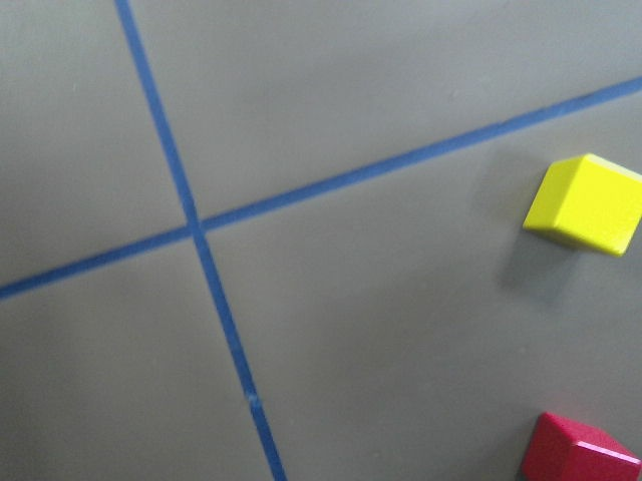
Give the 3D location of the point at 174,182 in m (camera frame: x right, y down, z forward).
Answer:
(-0.110, -0.045, 0.349)

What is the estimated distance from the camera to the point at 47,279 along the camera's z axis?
13.92 inches

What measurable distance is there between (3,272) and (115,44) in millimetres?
192

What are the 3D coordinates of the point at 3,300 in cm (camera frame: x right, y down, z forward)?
(-24.3, 4.4, 35.5)

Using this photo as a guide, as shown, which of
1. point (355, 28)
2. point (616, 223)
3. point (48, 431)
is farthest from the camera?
point (48, 431)

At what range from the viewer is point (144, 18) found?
0.34m

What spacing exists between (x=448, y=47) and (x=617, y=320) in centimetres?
24.0

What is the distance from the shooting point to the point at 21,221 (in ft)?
1.15

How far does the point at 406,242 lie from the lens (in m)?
0.35

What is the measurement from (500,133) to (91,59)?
306 mm

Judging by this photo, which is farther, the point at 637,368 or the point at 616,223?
the point at 637,368

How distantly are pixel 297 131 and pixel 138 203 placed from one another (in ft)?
0.43

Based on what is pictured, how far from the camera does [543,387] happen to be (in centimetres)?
35.5

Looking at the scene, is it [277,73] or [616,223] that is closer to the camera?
[616,223]

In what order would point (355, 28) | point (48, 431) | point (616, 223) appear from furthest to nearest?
point (48, 431)
point (355, 28)
point (616, 223)

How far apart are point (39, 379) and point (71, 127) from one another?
195 mm

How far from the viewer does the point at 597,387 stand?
1.162 ft

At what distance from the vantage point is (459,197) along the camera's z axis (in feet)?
1.14

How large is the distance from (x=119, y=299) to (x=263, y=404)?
136 mm

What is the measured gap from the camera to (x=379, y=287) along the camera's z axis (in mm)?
351

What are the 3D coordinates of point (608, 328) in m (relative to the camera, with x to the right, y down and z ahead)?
(0.217, 0.065, 0.351)

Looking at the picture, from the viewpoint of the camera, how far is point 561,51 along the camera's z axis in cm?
33.8
